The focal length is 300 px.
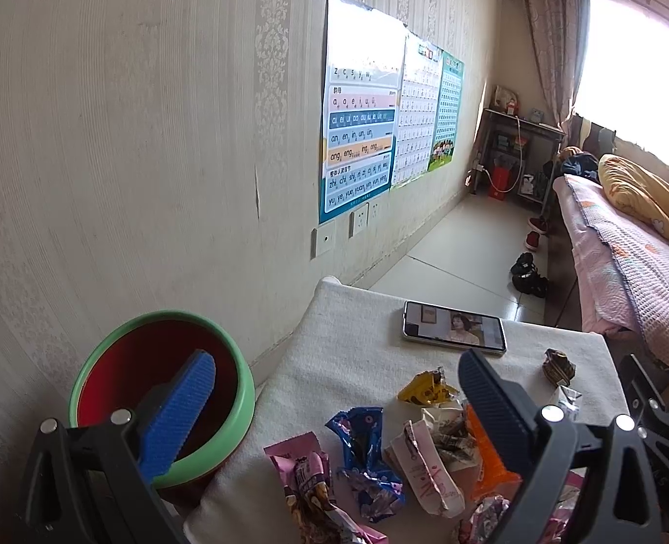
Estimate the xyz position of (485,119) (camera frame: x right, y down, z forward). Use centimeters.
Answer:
(118.4, -119.3, 193.0)

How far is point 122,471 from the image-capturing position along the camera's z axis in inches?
1.71

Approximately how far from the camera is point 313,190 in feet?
2.286

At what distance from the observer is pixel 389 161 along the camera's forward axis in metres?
0.949

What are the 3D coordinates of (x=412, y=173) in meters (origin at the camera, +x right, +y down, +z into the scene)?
(0.313, -0.397, 1.144)

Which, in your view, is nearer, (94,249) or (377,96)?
(94,249)

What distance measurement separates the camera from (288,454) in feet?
0.792

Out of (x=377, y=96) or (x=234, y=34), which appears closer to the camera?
(x=234, y=34)

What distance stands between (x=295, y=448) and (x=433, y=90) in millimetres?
1262

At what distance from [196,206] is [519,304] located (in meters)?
1.269

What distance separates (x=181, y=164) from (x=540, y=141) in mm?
2621

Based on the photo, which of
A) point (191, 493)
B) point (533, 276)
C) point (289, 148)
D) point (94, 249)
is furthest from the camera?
point (533, 276)

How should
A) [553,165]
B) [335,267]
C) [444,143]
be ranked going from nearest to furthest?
[335,267] < [444,143] < [553,165]

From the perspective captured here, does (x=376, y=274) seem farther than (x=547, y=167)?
No

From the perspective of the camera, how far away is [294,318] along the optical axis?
0.846 metres

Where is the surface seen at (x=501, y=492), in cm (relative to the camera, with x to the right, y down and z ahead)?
(14.4, 19.2, 17.8)

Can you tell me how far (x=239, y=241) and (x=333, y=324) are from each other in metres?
0.278

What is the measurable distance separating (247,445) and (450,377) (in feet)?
0.818

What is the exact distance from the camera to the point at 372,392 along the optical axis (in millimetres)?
323

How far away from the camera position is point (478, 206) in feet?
6.619

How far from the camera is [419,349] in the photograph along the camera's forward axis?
0.379 meters

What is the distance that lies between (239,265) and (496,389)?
574mm

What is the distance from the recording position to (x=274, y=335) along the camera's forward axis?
800mm
